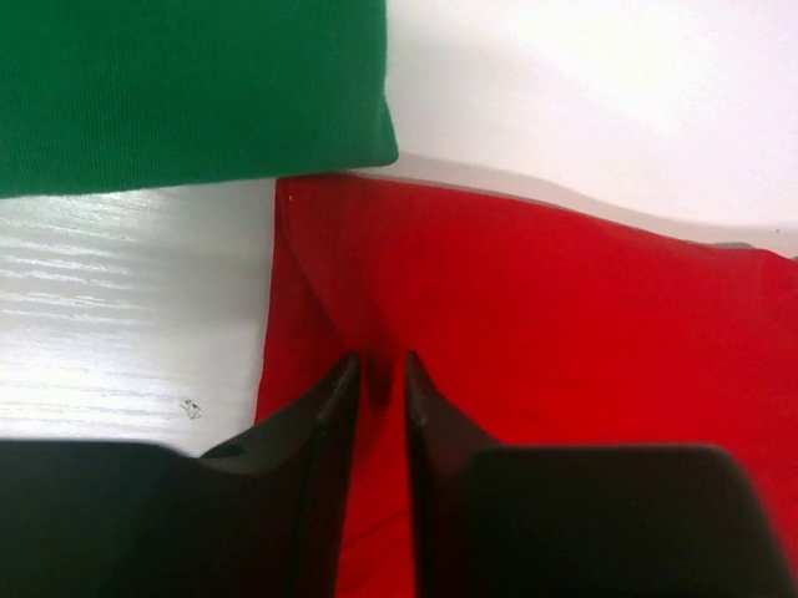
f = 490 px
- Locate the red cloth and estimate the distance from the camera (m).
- column 561, row 324, 0.192 m
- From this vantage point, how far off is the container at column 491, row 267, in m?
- Container not found.
